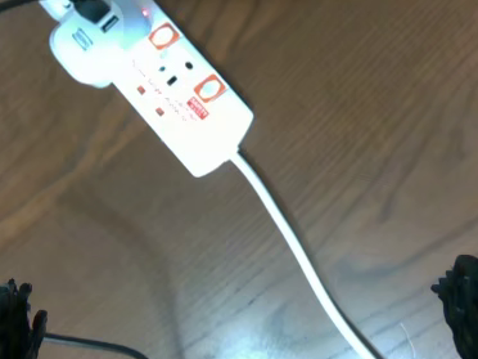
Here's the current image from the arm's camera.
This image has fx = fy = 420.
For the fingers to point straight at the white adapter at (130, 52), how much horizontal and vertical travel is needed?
left: 6.8 cm and up: 1.4 cm
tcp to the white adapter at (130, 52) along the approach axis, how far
roughly 23.1 cm
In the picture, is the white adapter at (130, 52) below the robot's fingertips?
no
